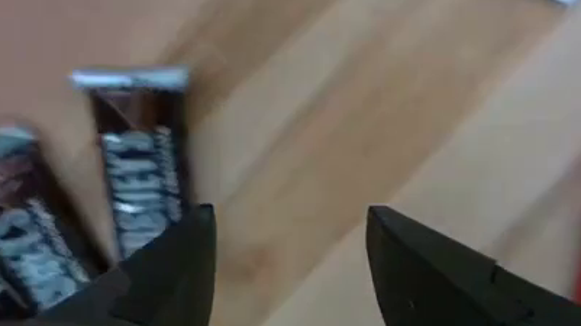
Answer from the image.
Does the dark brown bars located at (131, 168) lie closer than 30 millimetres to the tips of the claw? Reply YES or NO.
NO
